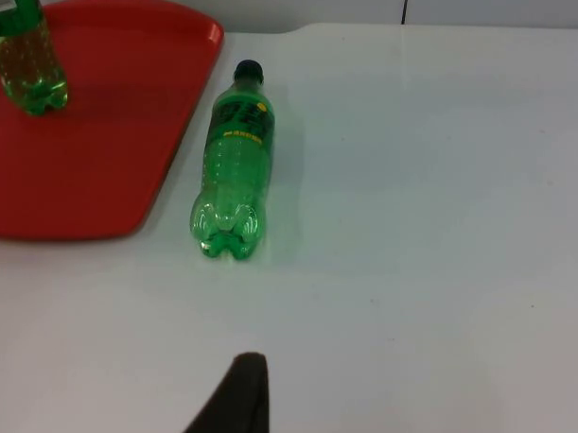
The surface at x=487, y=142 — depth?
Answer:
It's about 58.5 centimeters away.
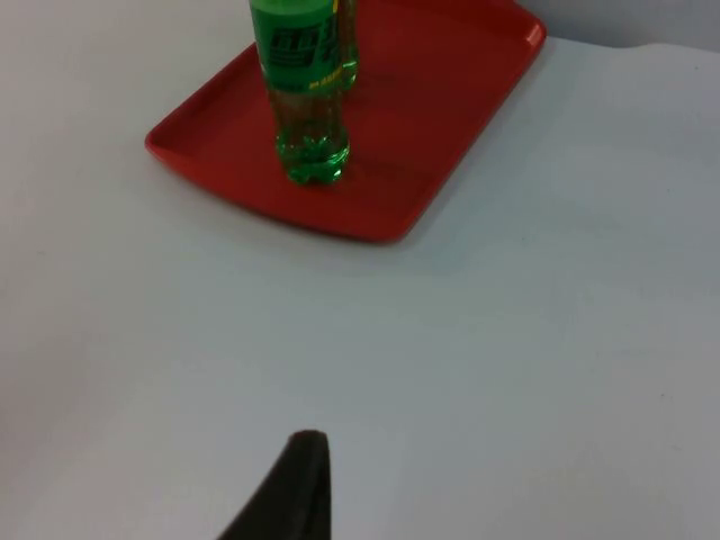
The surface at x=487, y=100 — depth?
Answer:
It's about 63.7 centimeters away.
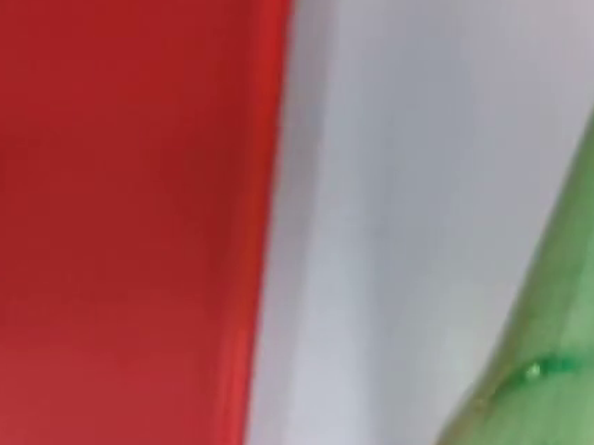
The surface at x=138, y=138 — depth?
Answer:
It's about 24.2 centimeters away.
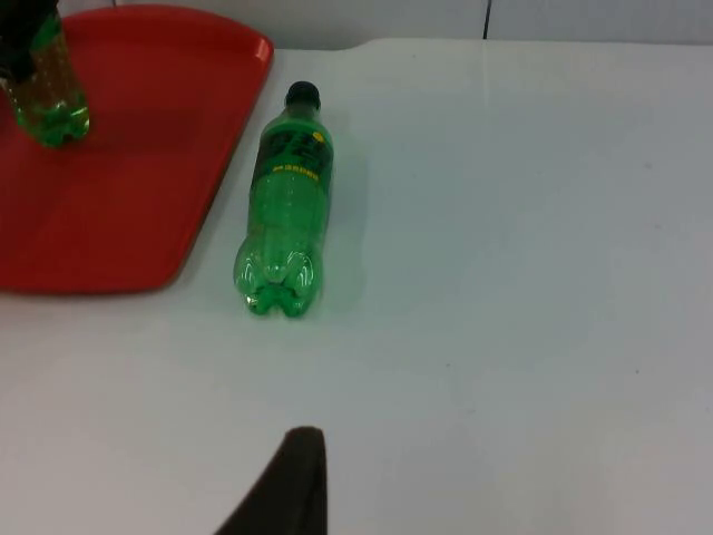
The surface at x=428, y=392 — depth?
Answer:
It's about 44.7 centimeters away.
